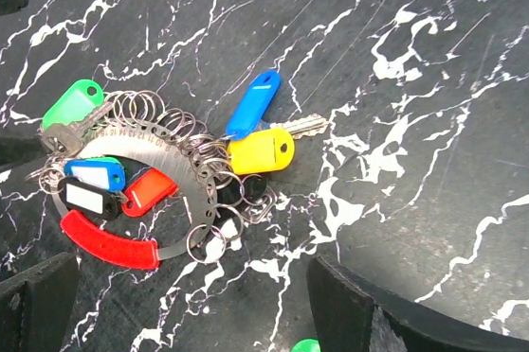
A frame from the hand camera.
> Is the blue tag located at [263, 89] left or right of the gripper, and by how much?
right: 0.038 m
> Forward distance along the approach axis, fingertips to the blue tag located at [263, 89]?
0.122 m
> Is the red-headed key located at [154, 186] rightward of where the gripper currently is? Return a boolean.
false
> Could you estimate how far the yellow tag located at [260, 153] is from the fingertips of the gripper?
0.093 m
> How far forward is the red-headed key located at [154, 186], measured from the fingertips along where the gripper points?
0.099 m
